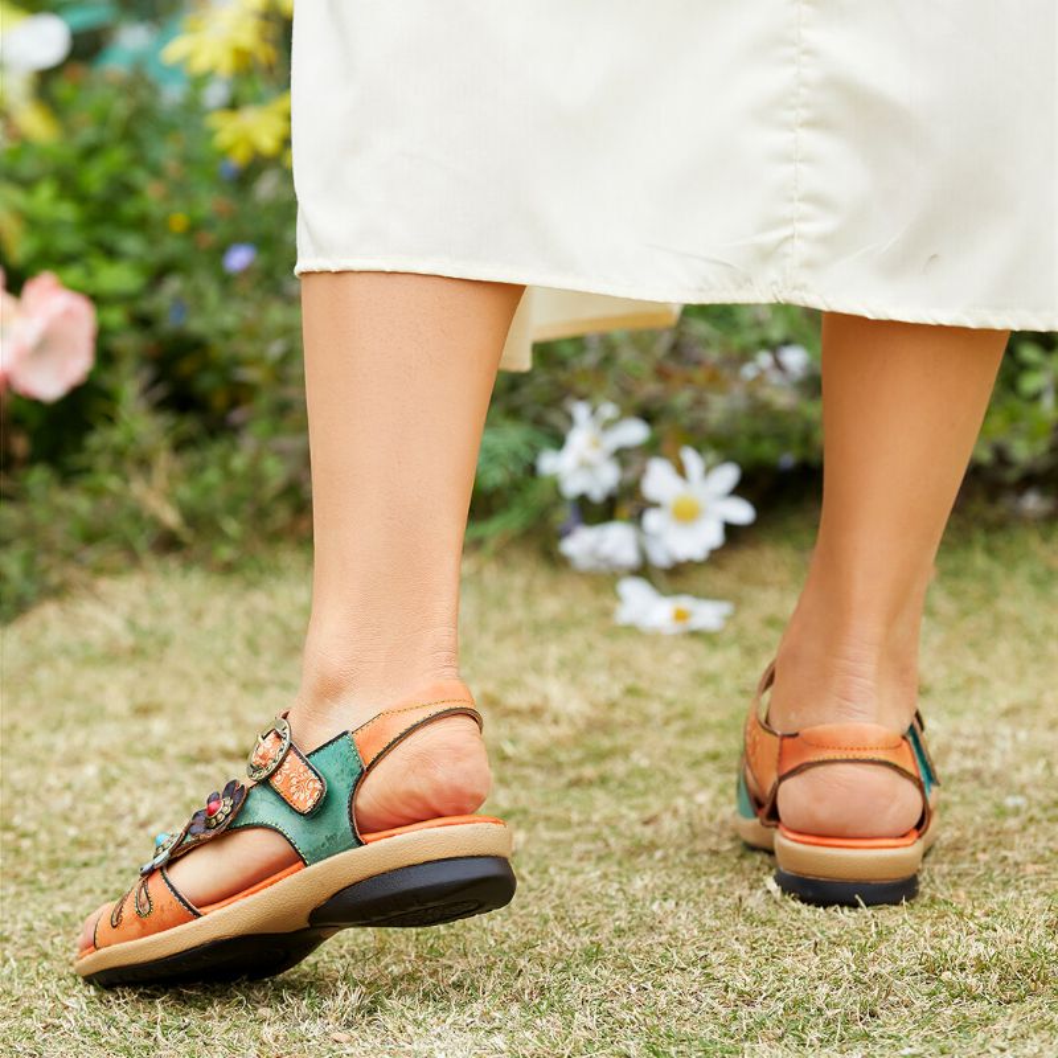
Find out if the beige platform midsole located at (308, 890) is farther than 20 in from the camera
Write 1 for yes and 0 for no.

1

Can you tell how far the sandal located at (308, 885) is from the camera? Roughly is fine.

Approximately 41 in.

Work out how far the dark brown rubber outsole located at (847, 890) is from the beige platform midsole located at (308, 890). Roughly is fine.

Close to 12 in.

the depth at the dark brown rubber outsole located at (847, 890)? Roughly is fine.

It's about 47 in away.

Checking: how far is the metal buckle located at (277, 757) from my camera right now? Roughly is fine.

42 in, roughly.

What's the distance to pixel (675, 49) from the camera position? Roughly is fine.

The depth is 42 in.

